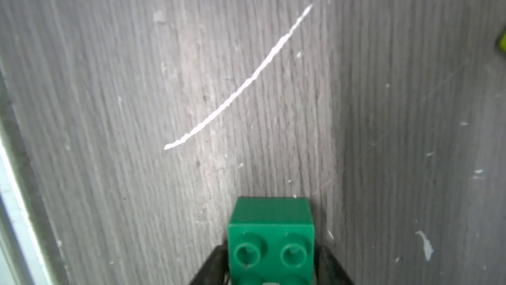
> In the gripper's own coordinates, how far up or down is the green brick at <271, 223> from its approach axis? I need it in inches. Number only. Count down as positive.
-1.1
> Give the depth of the green brick at <271, 223> relative to the camera. I need it in inches. Number only.
2.9
